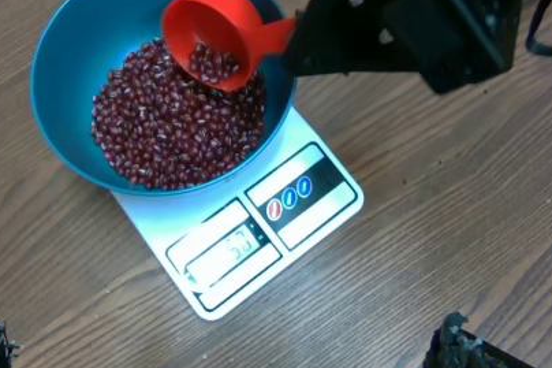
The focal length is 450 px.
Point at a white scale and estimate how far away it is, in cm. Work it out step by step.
Location: (227, 231)
Opposite edges: (160, 260), (323, 143)
Size in the image = sqrt((323 - 160)^2 + (260 - 143)^2) = 201 px
Real size ≈ 15.2 cm
Depth = focal length * real size / size in the image = 450 * 15.2 / 201 = 34.0 cm
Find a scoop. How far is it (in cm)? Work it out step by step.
Location: (212, 17)
Opposite edges: (165, 8), (262, 56)
Size in the image = sqrt((262 - 165)^2 + (56 - 8)^2) = 108 px
Real size ≈ 6.5 cm
Depth = focal length * real size / size in the image = 450 * 6.5 / 108 = 27.1 cm
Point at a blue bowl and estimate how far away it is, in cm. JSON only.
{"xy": [105, 19], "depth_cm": 32.0}
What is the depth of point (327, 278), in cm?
33.4
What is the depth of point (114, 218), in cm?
35.8
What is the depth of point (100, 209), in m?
0.360
